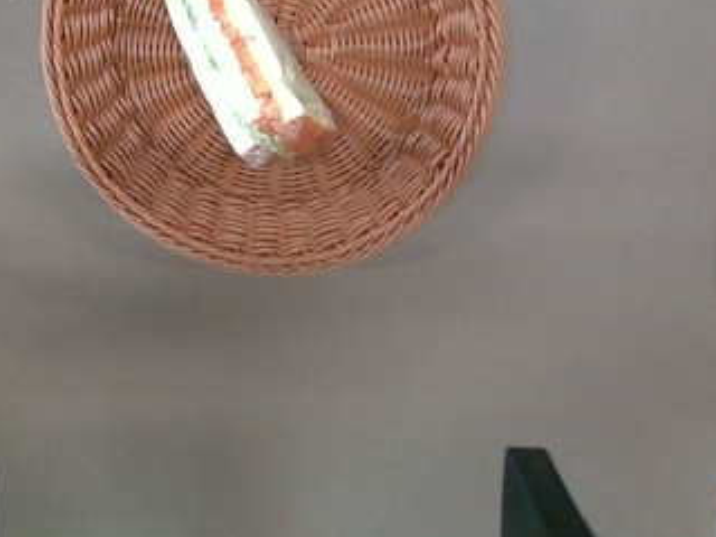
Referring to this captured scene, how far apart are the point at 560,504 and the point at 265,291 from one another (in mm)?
535

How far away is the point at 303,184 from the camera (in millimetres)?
614

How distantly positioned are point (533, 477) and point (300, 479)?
0.595 meters

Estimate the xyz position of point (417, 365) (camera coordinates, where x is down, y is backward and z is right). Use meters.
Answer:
(0.073, -0.679, 0.045)

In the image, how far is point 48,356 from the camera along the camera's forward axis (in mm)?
670

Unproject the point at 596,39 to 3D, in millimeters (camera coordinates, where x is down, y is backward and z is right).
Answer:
(-159, -596, 165)

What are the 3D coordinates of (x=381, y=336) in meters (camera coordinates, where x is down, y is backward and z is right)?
(0.050, -0.670, 0.017)

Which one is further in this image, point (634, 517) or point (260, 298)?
point (634, 517)

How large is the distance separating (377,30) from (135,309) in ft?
0.909

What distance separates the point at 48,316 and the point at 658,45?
0.489 meters

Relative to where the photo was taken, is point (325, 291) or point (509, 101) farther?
point (325, 291)

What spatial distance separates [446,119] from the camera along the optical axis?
578mm

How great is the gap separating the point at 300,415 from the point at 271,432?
2.8 cm

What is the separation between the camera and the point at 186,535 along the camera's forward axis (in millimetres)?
727

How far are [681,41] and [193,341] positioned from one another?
1.364ft

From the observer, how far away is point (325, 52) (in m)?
0.581

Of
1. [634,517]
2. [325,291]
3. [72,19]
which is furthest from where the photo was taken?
[634,517]

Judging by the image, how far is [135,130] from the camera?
594mm

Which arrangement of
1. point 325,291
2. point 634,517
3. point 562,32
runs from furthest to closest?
point 634,517
point 325,291
point 562,32

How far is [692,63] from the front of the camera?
23.77 inches

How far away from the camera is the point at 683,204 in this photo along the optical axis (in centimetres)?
63.9

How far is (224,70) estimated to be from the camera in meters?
0.499
